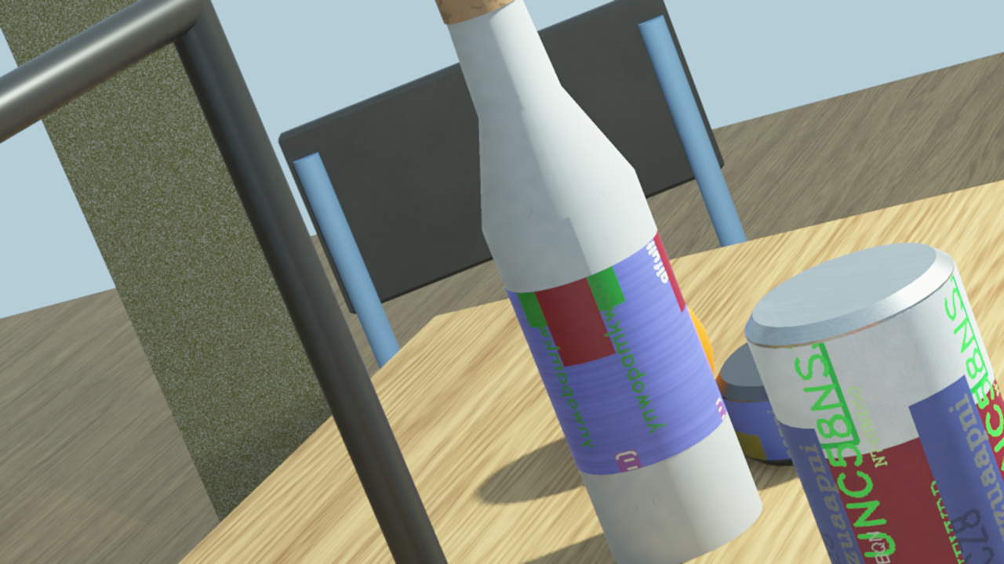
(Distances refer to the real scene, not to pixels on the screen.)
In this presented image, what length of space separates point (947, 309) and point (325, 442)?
1.827 ft

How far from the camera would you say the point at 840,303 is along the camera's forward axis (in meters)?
0.739

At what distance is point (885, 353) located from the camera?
72.7cm

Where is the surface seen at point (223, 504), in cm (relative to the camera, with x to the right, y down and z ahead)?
(-45.0, 36.1, 407.7)

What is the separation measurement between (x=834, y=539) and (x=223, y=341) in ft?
10.599

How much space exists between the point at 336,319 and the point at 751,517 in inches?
7.64

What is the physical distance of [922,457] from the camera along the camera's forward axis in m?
0.735

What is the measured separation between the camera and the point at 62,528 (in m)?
4.675

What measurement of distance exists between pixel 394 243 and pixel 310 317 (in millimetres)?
1779

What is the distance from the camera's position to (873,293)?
0.736 meters

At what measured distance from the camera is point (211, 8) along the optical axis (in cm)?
81.2

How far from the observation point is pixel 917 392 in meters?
0.731

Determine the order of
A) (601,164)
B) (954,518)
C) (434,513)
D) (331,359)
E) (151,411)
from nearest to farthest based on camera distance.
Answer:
(954,518) < (331,359) < (601,164) < (434,513) < (151,411)

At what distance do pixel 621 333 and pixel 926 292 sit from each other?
7.59 inches

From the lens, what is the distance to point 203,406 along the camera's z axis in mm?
4014

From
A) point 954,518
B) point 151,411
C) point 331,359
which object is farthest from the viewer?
point 151,411

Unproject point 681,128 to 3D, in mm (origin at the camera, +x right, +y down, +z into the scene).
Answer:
(185, -159, 2596)

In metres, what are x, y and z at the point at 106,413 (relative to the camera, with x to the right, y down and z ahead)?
(-0.842, 0.281, 5.359)

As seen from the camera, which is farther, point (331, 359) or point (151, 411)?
point (151, 411)

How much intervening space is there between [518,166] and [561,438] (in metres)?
0.243

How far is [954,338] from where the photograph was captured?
2.416 feet

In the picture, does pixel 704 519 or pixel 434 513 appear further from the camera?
pixel 434 513
